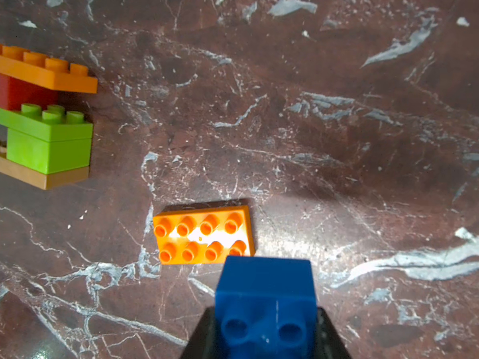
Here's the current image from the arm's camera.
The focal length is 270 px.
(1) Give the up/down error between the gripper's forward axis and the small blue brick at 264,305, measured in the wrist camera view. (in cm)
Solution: 1.5 cm up.
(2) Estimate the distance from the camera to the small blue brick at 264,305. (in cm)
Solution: 8.3 cm.
